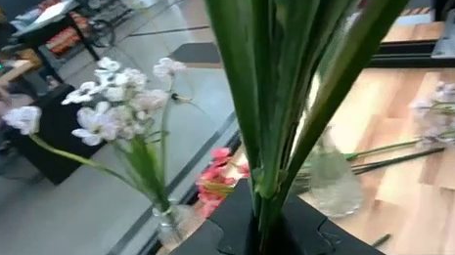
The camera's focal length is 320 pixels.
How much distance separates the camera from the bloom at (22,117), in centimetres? 26.8 cm
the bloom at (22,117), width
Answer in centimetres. 2.9 cm
